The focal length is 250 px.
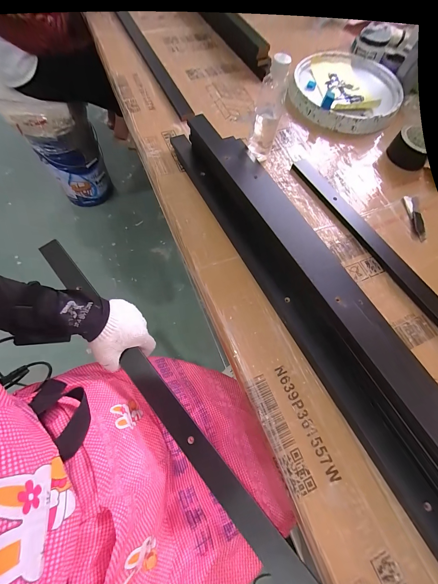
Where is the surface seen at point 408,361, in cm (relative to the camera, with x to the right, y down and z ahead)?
(29.8, 11.0, 38.8)

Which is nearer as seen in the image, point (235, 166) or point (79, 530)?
point (79, 530)

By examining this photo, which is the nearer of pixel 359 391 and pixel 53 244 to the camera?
pixel 359 391

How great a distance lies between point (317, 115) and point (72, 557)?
0.850 meters

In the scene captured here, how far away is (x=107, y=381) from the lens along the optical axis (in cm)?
39.2

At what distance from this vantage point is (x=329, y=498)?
0.330 m

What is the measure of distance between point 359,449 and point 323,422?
5.7cm

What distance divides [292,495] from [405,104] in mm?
898

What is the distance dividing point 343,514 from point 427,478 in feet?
0.380

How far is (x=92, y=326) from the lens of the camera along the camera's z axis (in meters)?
0.352

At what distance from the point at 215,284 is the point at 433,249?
1.480 feet

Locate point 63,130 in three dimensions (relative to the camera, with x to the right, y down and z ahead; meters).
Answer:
(-0.513, -0.532, 0.813)

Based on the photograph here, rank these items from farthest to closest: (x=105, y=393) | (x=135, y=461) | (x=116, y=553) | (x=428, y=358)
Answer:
(x=428, y=358) → (x=105, y=393) → (x=135, y=461) → (x=116, y=553)

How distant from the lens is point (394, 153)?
1.851 feet

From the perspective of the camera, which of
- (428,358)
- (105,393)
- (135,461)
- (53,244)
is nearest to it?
(135,461)

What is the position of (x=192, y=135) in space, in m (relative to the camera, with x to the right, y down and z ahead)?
(-0.050, -0.292, 0.462)

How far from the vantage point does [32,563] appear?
165 mm

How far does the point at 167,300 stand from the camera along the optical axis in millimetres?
1191

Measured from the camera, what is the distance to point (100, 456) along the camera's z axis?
0.963 feet

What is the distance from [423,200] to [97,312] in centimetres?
67.7

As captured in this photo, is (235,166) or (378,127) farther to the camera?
(378,127)

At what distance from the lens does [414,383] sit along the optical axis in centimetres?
36.0

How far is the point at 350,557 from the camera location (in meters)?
0.306
